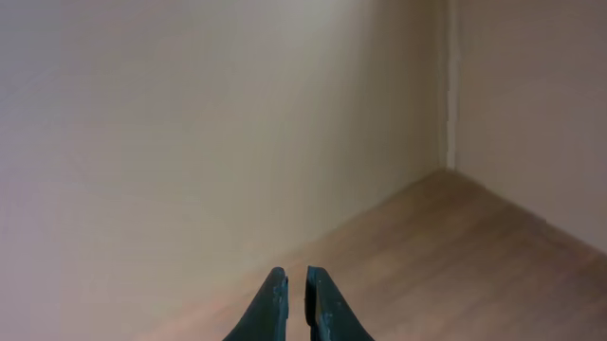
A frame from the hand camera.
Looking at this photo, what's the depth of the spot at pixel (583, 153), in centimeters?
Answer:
Somewhere near 50.8 centimeters.
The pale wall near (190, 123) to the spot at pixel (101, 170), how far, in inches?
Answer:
Just about 6.7 inches.
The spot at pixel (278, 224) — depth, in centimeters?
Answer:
It's about 72.2 centimeters away.
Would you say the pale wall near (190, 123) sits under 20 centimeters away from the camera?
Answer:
No.
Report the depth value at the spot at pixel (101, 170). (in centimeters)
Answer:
Somewhere near 52.8 centimeters.
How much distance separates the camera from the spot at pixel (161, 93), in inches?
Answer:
That's 20.5 inches.
